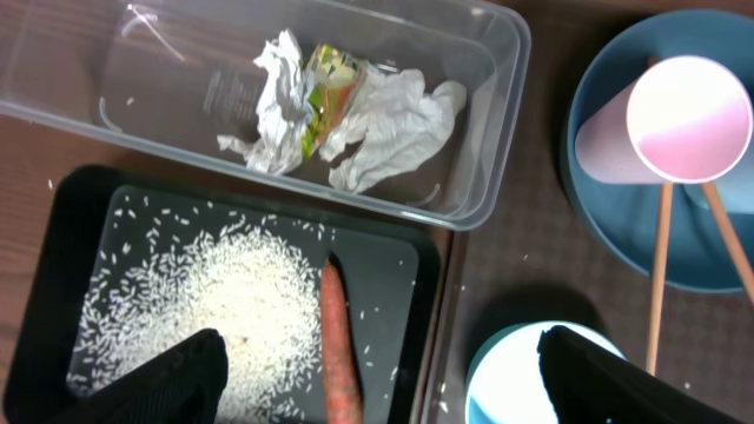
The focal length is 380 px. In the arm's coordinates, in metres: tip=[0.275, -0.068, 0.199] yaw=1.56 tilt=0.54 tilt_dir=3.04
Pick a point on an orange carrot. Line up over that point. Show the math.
Orange carrot: pixel (338, 370)
Going straight down, the gripper lands at: (363, 277)
Error right in the image: about -0.018 m
Error up in the image: about -0.064 m
Image right, in the arm's axes = (cos(yaw), sin(yaw)) = (cos(1.56), sin(1.56)) = (0.011, 1.000)
Image up, in the arm's axes = (-sin(yaw), cos(yaw)) = (-1.000, 0.011)
Move = error right * image right + error up * image up = -0.018 * (0.011, 1.000) + (-0.064) * (-1.000, 0.011) = (0.064, -0.019) m
Goal = tip + move = (0.275, -0.068) + (0.064, -0.019) = (0.339, -0.087) m
Distance to move = sqrt(0.064^2 + (-0.019)^2) = 0.067 m
Lined up before the move (within 0.02 m)? 0.067 >= 0.02, so no
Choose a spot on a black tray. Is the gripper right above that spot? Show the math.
Black tray: pixel (96, 187)
Going straight down, the gripper lands at: (363, 277)
Error right in the image: about -0.202 m
Error up in the image: about 0.067 m
Image right, in the arm's axes = (cos(yaw), sin(yaw)) = (cos(1.56), sin(1.56)) = (0.011, 1.000)
Image up, in the arm's axes = (-sin(yaw), cos(yaw)) = (-1.000, 0.011)
Move = error right * image right + error up * image up = -0.202 * (0.011, 1.000) + 0.067 * (-1.000, 0.011) = (-0.069, -0.201) m
Goal = tip + move = (0.275, -0.068) + (-0.069, -0.201) = (0.206, -0.269) m
Distance to move = sqrt((-0.069)^2 + (-0.201)^2) = 0.213 m
Lined up (within 0.02 m)? 0.213 >= 0.02, so no
